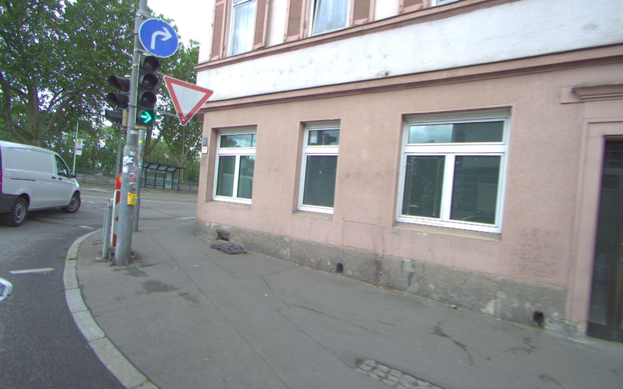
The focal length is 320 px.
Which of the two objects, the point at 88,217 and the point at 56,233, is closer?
the point at 56,233

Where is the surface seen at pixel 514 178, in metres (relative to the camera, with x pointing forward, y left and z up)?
(4.56, -2.87, 0.33)

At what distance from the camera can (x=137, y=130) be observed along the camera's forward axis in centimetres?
513

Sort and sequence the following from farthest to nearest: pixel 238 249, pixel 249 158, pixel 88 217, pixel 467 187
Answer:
pixel 88 217, pixel 249 158, pixel 238 249, pixel 467 187

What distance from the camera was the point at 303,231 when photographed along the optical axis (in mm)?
6542

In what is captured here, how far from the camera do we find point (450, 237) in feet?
16.4

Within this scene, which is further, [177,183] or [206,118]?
[177,183]

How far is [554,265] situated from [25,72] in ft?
107

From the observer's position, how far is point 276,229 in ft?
22.7

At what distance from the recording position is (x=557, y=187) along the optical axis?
4277mm

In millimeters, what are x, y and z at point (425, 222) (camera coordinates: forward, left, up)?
(5445, -1910, -321)

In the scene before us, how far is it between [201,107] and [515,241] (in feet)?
17.6

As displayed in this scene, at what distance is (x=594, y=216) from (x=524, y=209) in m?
0.74

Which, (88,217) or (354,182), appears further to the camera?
(88,217)

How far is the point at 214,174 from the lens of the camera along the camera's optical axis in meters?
8.45

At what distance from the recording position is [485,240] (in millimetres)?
4790

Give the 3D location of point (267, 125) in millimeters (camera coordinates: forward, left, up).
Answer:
(7180, 1018, 1671)

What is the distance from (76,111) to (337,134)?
3532 centimetres

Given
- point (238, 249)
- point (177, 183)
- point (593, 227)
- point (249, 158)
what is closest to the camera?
point (593, 227)

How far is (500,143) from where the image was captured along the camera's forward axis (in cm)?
482

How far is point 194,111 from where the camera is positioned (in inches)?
218

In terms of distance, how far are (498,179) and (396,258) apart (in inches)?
77.5

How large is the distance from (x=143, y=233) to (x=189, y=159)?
132 feet
